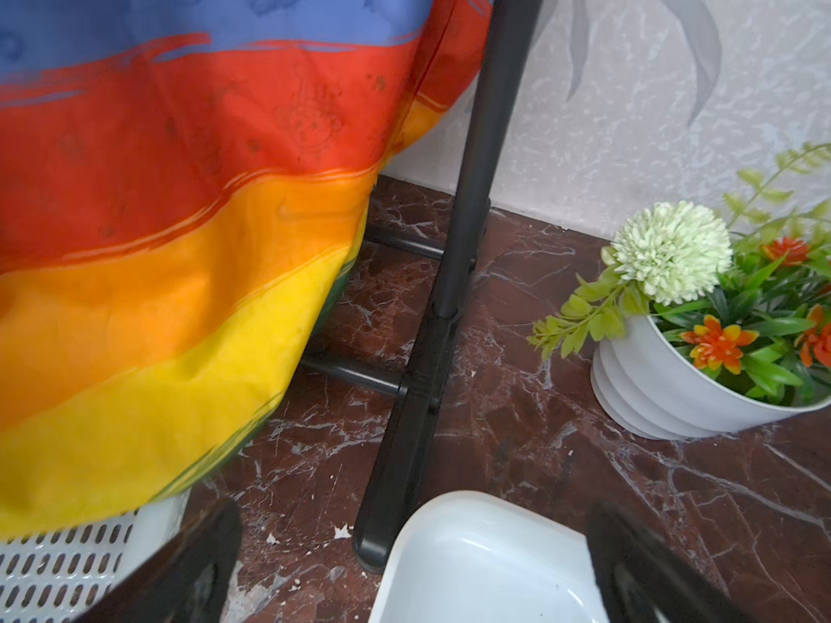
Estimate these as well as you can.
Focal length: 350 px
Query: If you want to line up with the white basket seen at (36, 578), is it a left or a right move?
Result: left
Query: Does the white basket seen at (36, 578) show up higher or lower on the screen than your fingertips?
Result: lower
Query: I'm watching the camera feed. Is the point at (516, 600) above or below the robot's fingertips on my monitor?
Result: below
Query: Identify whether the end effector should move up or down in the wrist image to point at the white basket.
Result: down
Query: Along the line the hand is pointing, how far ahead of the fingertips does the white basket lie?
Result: ~0.067m
